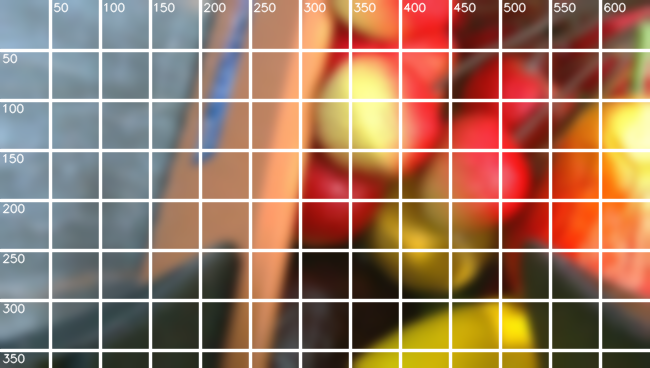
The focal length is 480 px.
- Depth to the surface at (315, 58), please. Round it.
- 0.17 m
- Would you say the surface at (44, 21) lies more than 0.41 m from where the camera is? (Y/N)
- N
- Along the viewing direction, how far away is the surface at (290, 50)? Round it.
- 0.17 m
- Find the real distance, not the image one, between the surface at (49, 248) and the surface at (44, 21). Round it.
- 0.11 m
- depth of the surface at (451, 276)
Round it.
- 0.18 m
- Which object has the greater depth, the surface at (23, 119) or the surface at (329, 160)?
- the surface at (23, 119)
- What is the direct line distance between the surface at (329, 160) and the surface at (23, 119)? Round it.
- 0.17 m
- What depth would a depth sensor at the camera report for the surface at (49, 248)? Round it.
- 0.25 m
